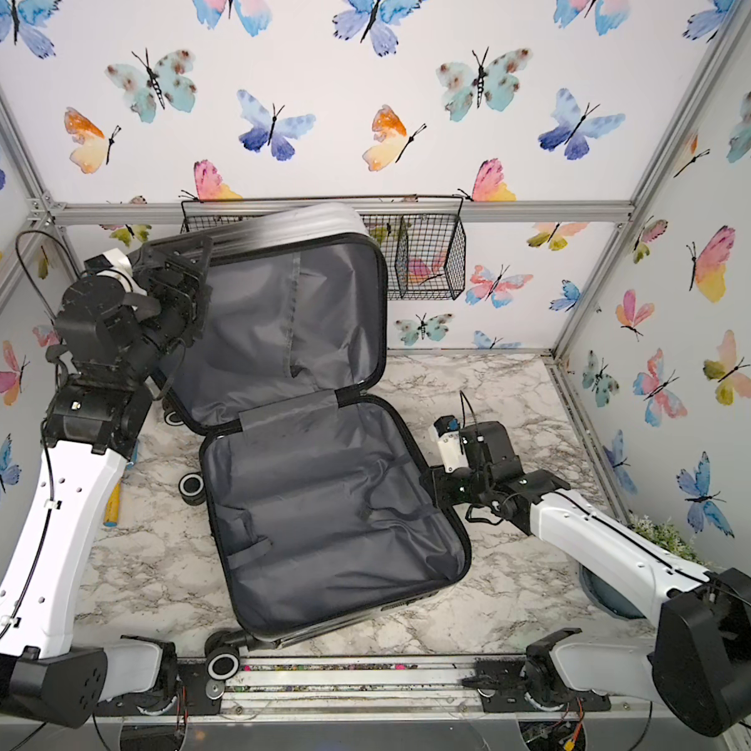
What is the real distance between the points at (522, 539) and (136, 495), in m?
0.780
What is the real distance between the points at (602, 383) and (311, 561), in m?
0.792
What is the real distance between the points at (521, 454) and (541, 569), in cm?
25.6
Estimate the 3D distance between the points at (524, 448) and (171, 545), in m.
0.777
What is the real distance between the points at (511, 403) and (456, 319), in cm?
24.8
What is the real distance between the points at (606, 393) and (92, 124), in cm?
120.2
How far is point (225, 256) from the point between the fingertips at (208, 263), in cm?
4.8
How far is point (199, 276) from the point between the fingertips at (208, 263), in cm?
10.2
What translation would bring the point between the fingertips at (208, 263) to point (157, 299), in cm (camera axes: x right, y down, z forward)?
-4.0, 6.4, -8.0
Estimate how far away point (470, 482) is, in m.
0.723
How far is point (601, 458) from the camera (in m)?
1.085
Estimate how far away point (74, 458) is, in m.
0.438
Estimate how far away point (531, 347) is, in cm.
126.8
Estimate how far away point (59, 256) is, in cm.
100.9
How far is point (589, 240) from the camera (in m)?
1.013
